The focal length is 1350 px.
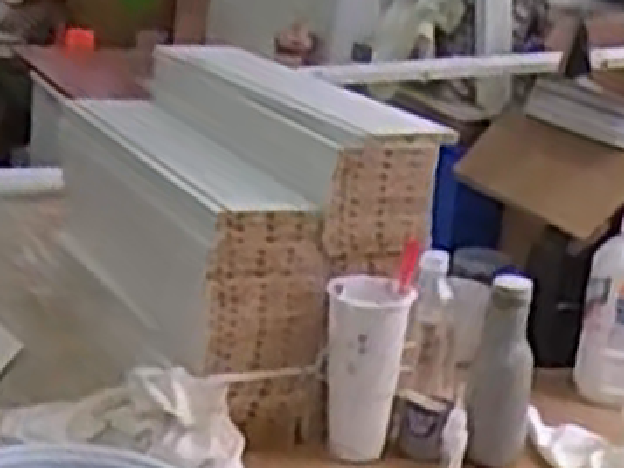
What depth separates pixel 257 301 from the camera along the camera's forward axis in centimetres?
137.9

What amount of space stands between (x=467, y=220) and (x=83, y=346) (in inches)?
23.28

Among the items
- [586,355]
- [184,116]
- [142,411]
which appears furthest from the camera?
[184,116]

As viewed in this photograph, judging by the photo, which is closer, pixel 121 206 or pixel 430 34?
pixel 121 206

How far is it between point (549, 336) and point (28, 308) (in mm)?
687

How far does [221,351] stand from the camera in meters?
1.378

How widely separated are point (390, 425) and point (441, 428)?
6.2 cm

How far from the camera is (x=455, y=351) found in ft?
5.062

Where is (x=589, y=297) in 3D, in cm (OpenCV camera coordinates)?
(33.3, 7.7, 162.6)

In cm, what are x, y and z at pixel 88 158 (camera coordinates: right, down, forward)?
(-27.6, -9.4, 166.9)

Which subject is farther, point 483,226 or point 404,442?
point 483,226

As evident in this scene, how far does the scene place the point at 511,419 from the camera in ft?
4.617

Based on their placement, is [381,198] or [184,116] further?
[184,116]

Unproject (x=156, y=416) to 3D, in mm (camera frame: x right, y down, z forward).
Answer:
(-154, 180, 1329)

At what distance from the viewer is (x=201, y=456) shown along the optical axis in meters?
1.306

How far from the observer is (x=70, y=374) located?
174.8cm

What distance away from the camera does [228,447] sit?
1332mm

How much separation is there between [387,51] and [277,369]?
33.42 inches

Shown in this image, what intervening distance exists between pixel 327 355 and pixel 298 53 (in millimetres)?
1424

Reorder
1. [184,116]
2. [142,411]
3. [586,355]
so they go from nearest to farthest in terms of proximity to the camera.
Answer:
1. [142,411]
2. [586,355]
3. [184,116]

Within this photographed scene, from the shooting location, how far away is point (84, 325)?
1.709 meters

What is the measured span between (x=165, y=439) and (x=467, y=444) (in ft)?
1.029

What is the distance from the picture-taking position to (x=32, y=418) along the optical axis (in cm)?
136.8
